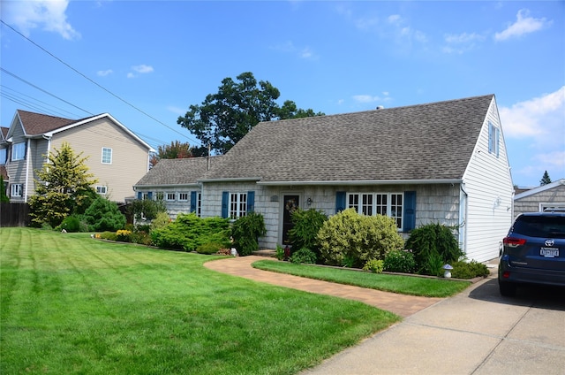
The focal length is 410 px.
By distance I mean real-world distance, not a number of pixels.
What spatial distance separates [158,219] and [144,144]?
16.8 metres

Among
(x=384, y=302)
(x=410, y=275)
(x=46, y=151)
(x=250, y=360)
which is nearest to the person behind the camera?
(x=250, y=360)

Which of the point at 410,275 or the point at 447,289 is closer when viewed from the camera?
the point at 447,289

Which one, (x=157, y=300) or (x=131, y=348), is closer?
(x=131, y=348)

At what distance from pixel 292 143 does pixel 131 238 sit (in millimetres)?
8992

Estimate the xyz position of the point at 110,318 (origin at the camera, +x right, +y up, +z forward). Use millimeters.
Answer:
(-2508, -1915, 6023)

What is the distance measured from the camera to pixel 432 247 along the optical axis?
11.6 meters

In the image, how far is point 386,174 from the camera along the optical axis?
1384cm

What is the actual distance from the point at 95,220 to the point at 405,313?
23931 mm

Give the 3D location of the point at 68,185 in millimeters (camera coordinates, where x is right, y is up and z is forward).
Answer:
(-14206, 146, 27359)

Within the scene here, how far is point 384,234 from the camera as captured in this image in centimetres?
1234

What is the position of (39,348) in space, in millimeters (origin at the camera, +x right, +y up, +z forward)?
(-2807, -1859, 4758)

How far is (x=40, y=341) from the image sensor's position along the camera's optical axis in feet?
16.3

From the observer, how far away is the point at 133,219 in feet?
82.3

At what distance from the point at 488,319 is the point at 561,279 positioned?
5.96 feet

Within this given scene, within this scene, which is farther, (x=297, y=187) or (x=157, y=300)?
(x=297, y=187)

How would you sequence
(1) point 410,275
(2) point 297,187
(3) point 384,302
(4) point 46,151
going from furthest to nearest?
(4) point 46,151, (2) point 297,187, (1) point 410,275, (3) point 384,302

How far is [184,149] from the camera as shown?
52.1m

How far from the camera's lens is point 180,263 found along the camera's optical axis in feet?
42.0

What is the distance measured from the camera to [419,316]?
693 cm

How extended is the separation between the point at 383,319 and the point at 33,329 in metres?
5.00

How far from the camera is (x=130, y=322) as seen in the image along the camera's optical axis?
19.2 feet

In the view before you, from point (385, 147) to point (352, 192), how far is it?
234cm
